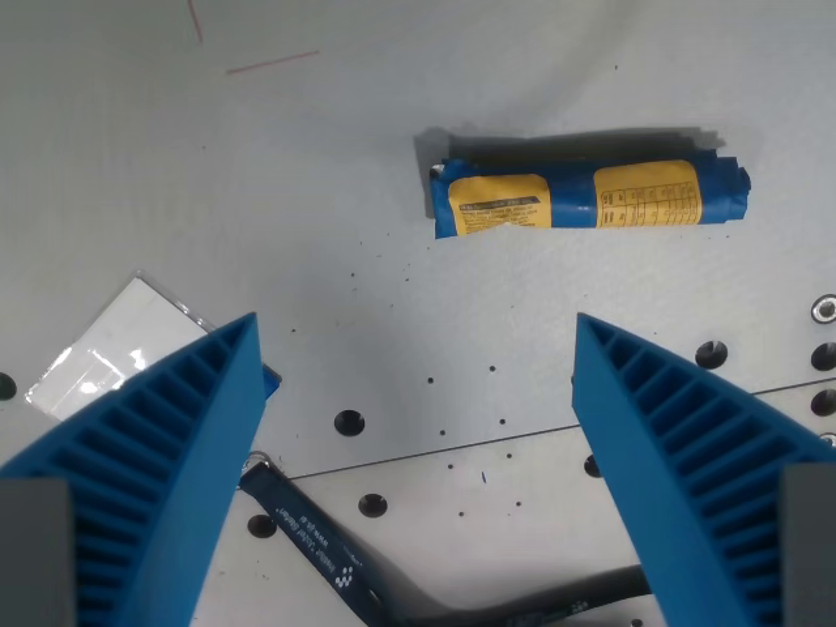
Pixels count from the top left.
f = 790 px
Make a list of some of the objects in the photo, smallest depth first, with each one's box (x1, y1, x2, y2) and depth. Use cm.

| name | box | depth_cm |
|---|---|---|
| blue plastic bag roll | [430, 150, 751, 239] | 37.7 |
| clear plastic badge holder | [25, 270, 281, 421] | 43.8 |
| black lanyard | [239, 462, 651, 627] | 49.5 |

